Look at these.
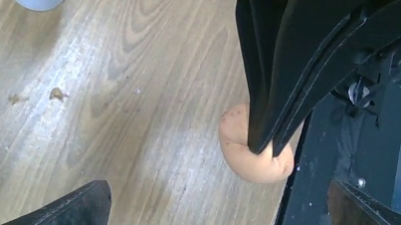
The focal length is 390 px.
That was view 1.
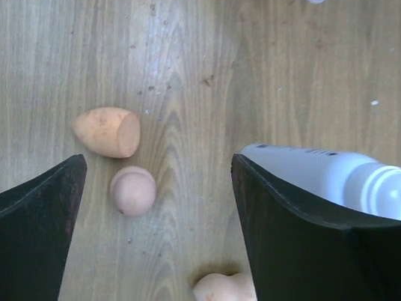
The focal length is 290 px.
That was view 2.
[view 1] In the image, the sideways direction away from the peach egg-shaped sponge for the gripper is left.
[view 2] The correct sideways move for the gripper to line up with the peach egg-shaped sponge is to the left.
